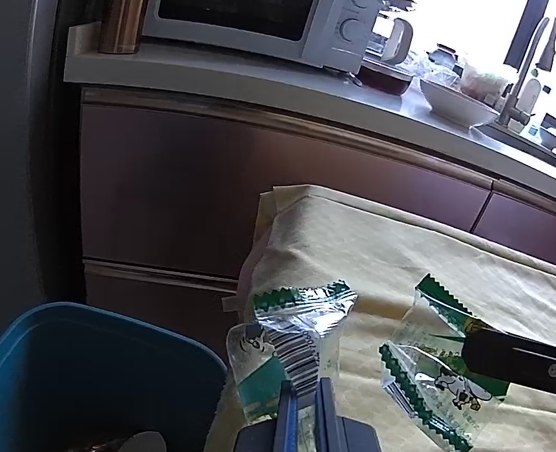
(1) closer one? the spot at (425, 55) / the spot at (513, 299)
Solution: the spot at (513, 299)
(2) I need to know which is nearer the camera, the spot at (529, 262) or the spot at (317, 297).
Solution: the spot at (317, 297)
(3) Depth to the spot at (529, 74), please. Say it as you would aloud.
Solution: forty-one inches
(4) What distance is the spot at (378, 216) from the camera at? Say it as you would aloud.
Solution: seventeen inches
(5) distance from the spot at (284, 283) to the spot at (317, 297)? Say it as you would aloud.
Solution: six inches
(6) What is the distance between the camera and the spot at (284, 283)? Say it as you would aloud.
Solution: twelve inches
